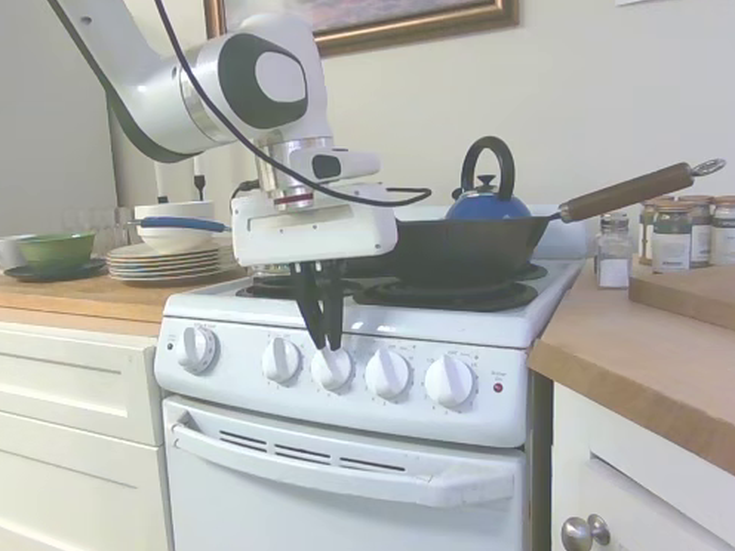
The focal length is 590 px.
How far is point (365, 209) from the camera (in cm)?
56.9
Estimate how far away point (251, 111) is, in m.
0.51
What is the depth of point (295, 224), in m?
0.62
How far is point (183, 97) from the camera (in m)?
0.52
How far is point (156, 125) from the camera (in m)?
0.55
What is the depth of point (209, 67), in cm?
50.1
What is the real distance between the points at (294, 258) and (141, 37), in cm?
26.3
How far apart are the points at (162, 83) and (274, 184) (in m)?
0.14
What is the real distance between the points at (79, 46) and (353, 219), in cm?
29.6
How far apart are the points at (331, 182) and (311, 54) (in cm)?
13.4
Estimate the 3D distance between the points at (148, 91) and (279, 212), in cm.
17.9
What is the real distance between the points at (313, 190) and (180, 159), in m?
0.14
